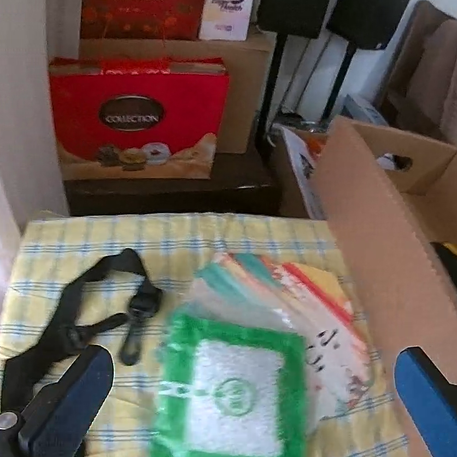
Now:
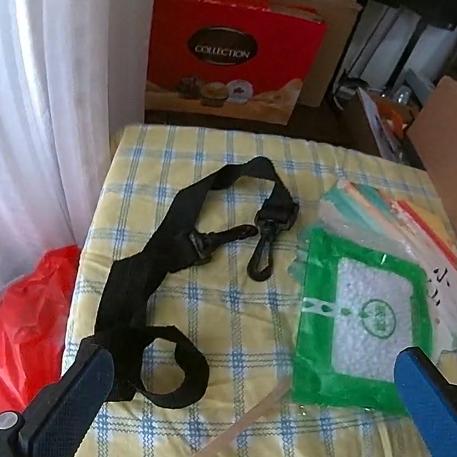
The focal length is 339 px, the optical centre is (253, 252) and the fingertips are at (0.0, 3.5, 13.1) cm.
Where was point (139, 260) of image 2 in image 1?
[26, 356]
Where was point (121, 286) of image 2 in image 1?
[12, 380]
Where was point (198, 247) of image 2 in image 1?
[75, 340]
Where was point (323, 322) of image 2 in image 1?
[178, 403]
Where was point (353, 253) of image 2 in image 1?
[216, 333]
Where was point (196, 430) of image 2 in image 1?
out of view
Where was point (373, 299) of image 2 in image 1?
[230, 378]
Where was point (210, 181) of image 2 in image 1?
[87, 276]
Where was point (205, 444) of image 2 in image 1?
out of view
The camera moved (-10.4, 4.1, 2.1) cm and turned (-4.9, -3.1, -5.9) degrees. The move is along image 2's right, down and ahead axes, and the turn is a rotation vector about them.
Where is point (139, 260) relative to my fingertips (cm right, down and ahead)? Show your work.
Same point in image 1: (26, 356)
Lens distortion: too large to triangulate
Depth by eye: about 20.4 cm
Right of the camera: about -7.2 cm
Down from the camera: about 0.5 cm
Offset = (right, down, depth) - fingertips = (-7.2, 0.5, 20.4) - (0.0, 3.5, 13.1) = (-7.2, -3.0, 7.3) cm
Is that point where the fingertips would close? no
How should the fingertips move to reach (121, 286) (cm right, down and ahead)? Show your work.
Same point in image 1: (12, 380)
Lens distortion: too large to triangulate
Depth by eye: about 19.4 cm
Right of the camera: about -8.0 cm
Down from the camera: about 2.1 cm
Offset = (right, down, depth) - fingertips = (-8.0, 2.1, 19.4) - (0.0, 3.5, 13.1) = (-8.0, -1.4, 6.3) cm
Is that point where the fingertips would close? no
